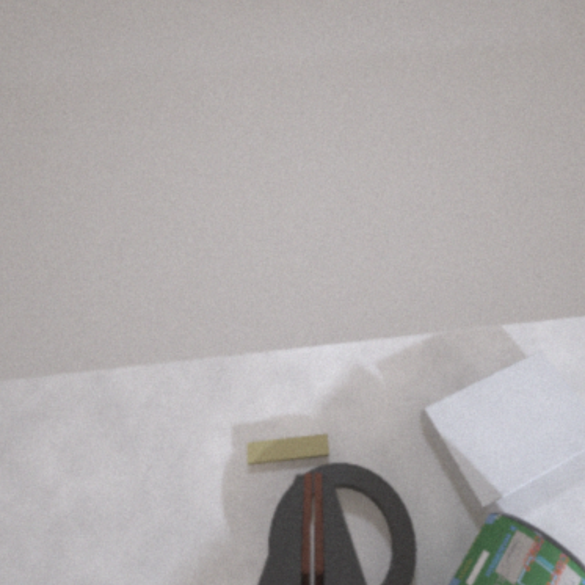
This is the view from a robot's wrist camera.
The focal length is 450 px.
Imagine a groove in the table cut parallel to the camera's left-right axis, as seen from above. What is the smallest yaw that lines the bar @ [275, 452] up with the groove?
~4°
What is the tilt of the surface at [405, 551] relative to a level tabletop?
~0°
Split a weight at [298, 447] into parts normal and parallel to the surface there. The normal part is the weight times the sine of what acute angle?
~89°
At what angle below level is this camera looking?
~59°
